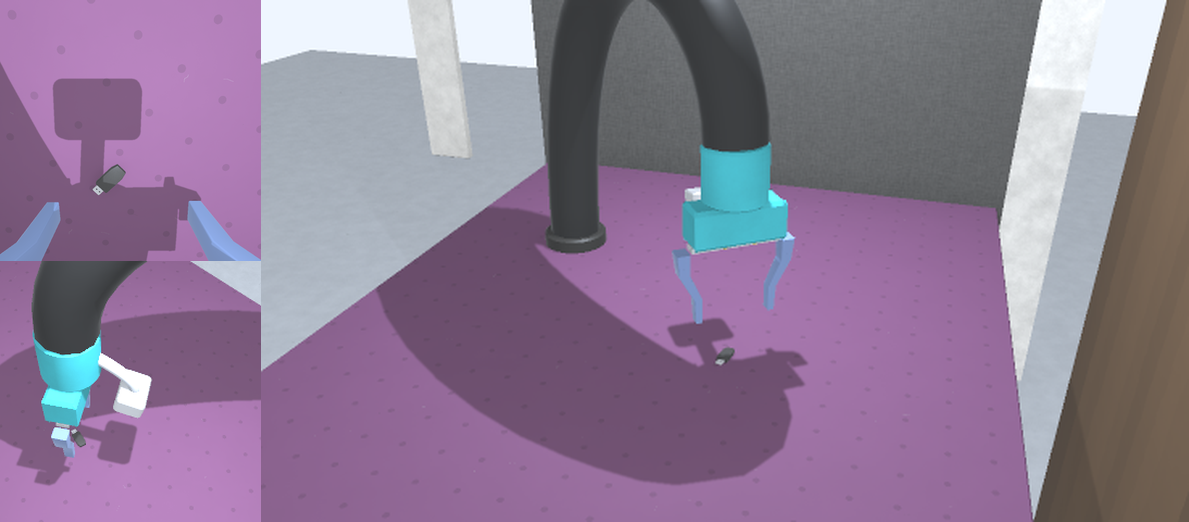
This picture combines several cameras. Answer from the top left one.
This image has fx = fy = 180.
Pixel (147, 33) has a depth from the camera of 13.8 centimetres.
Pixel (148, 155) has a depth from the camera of 16.2 centimetres.
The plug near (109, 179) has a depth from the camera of 15.9 centimetres.
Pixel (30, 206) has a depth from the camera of 16.7 centimetres.
